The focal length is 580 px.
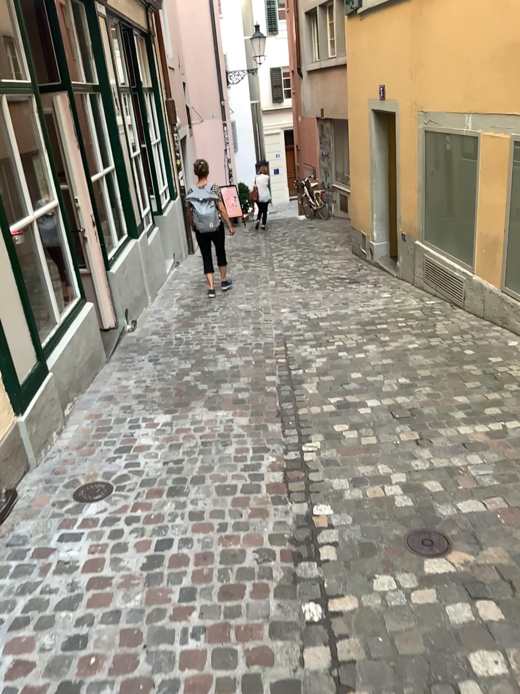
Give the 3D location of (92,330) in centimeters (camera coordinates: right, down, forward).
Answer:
(-131, -7, 456)

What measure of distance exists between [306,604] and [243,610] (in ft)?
0.72

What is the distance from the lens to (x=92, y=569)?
226 centimetres

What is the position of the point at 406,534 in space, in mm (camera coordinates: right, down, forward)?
(602, 794, 2363)

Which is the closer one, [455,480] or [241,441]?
[455,480]

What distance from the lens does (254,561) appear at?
227 centimetres

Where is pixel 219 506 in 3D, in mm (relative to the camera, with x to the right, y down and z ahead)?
(-180, 765, 2646)

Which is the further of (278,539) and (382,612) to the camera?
(278,539)

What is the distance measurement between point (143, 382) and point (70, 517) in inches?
68.8

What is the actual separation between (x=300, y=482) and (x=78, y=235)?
111 inches

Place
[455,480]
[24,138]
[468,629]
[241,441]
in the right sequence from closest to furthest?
1. [468,629]
2. [455,480]
3. [241,441]
4. [24,138]

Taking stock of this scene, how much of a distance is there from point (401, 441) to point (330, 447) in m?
0.38

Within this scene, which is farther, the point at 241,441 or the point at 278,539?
the point at 241,441

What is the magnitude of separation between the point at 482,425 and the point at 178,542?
1.80 metres

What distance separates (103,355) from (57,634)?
3101 millimetres

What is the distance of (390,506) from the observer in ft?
8.40

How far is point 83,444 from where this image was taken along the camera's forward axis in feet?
10.9

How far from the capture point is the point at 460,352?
4.38 metres

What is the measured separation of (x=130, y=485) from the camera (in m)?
2.86

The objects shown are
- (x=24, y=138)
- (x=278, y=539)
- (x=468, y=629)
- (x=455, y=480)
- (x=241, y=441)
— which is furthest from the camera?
(x=24, y=138)

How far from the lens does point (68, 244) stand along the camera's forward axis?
172 inches

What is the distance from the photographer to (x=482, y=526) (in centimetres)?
235

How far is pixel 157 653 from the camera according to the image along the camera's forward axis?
6.08ft
